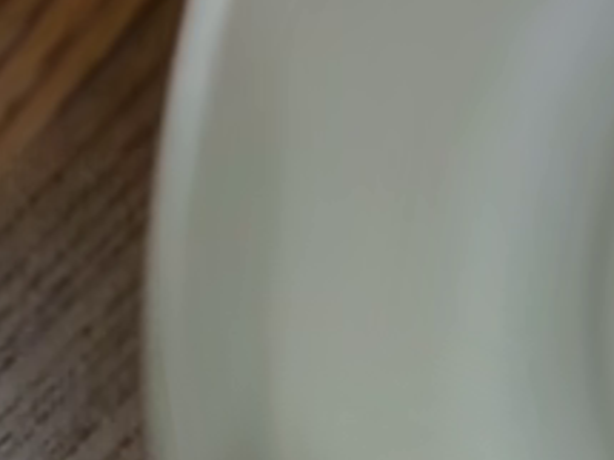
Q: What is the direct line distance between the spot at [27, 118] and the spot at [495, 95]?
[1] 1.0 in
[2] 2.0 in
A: [2]
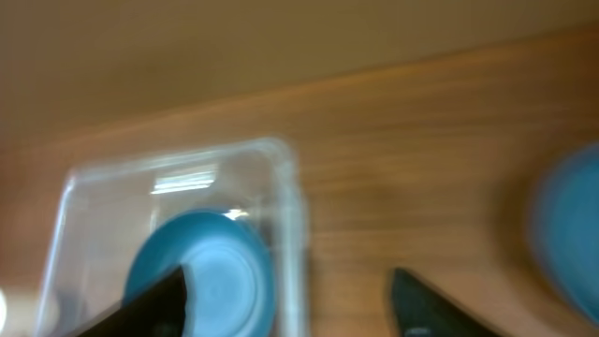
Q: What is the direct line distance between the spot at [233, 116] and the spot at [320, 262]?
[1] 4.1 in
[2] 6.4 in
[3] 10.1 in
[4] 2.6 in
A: [3]
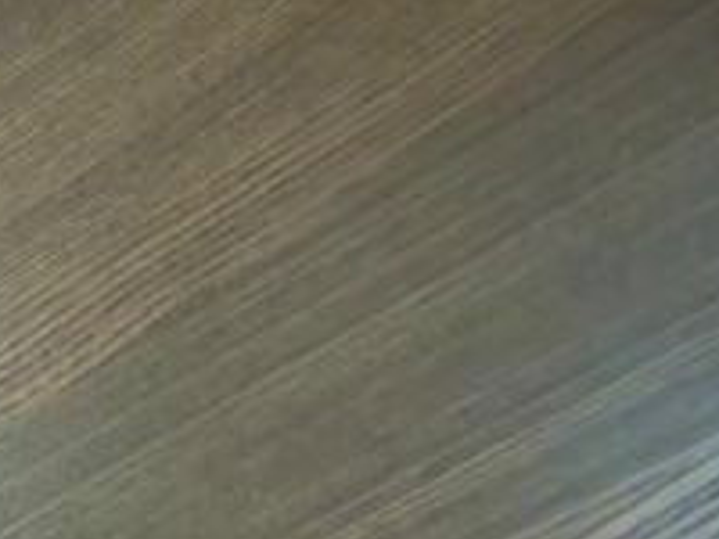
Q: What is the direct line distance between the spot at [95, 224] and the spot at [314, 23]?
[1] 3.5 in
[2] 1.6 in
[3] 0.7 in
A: [1]
